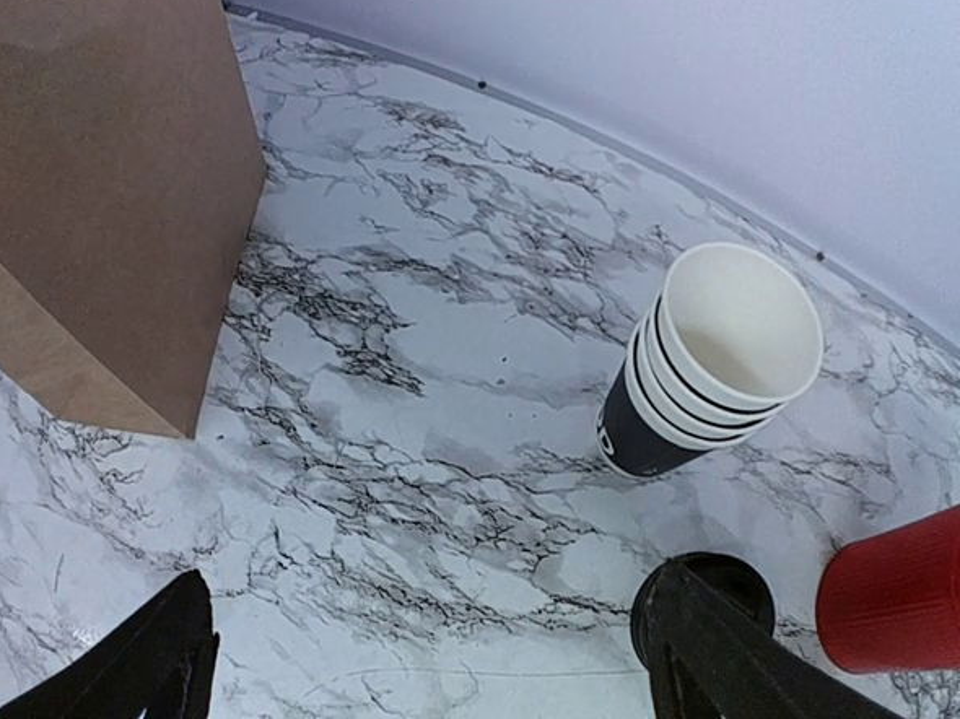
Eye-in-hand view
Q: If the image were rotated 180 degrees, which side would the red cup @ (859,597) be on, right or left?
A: left
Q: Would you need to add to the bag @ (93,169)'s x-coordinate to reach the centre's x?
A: yes
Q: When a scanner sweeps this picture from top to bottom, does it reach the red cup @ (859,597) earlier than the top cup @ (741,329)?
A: no
